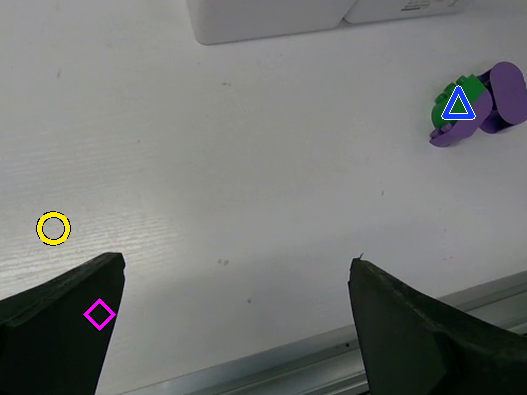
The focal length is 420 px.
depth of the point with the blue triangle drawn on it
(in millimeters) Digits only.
399
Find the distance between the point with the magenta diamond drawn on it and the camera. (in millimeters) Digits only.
126
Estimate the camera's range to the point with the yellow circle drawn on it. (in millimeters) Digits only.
331
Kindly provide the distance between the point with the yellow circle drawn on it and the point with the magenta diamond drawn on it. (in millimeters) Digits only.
238
